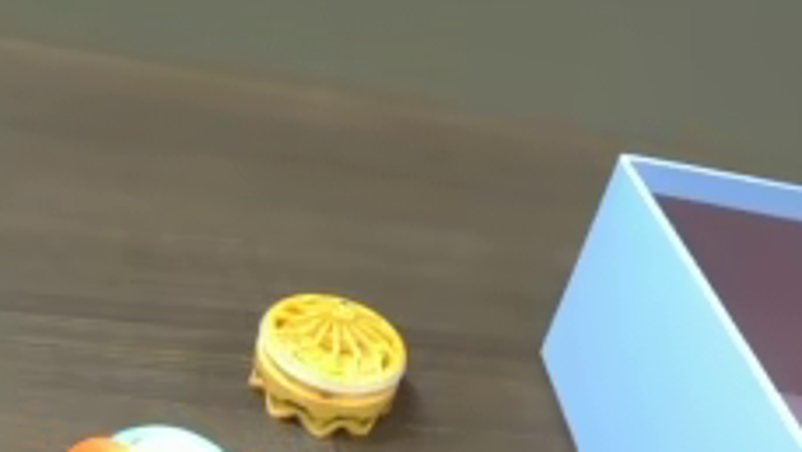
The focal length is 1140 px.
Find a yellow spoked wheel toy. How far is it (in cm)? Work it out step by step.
Location: (330, 348)
Opposite edges: (258, 343), (394, 389)
Size in pixels = sqrt((394 - 258)^2 + (389 - 343)^2) = 144 px
Real size: about 4.7 cm
Depth = focal length * real size / size in pixels = 1140 * 4.7 / 144 = 37.2 cm
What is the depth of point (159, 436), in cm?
29.4
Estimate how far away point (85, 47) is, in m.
0.621
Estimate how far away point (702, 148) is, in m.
0.665
